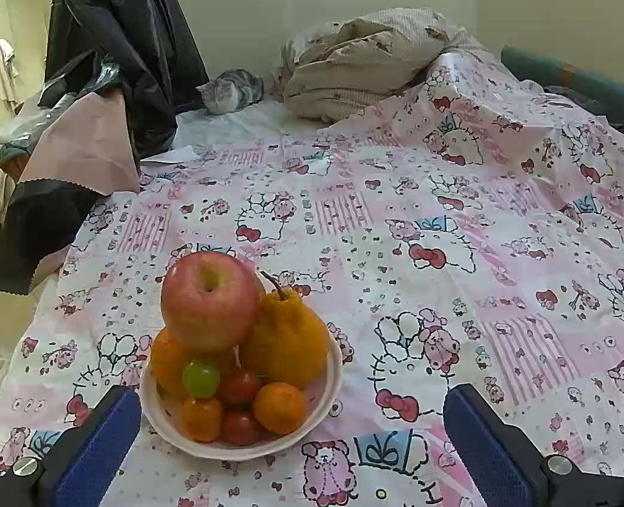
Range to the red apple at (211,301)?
10.5 inches from the camera.

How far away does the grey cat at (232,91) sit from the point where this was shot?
The camera is 49.1 inches from the grey cat at (232,91).

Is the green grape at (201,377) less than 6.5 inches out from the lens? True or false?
False.

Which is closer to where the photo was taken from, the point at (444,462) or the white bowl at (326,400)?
The point at (444,462) is in front.

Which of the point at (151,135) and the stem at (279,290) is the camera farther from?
Probably the point at (151,135).

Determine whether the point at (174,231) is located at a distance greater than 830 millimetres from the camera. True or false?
False.

